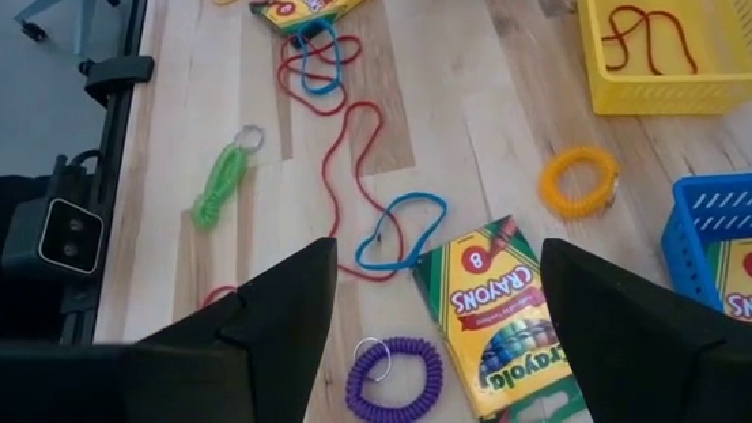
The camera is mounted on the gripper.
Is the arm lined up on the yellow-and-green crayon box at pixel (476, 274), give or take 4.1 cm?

No.

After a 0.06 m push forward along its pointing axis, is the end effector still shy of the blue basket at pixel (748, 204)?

Yes.

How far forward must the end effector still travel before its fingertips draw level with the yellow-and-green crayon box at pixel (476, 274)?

0.137 m in the pointing direction.

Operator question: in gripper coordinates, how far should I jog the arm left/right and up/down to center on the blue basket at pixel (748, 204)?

It's 0.185 m right and 0.042 m down in the gripper's frame.

